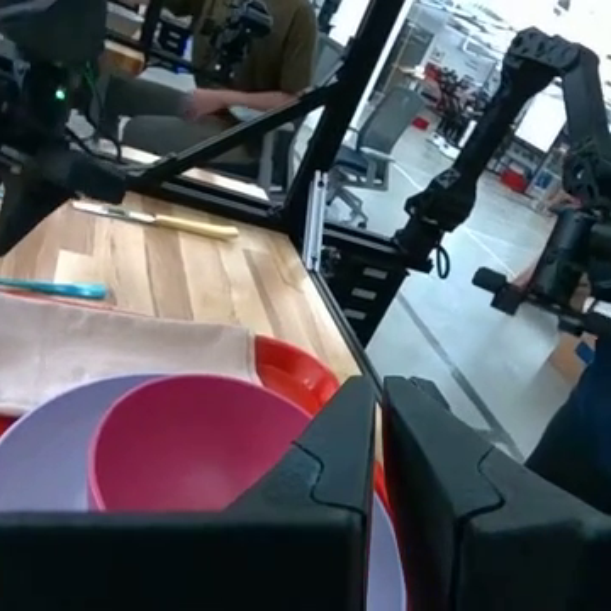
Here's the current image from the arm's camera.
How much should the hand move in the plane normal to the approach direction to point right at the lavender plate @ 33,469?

Left 0.186 meters and down 0.141 meters

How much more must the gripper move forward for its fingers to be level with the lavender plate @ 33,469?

0.171 meters

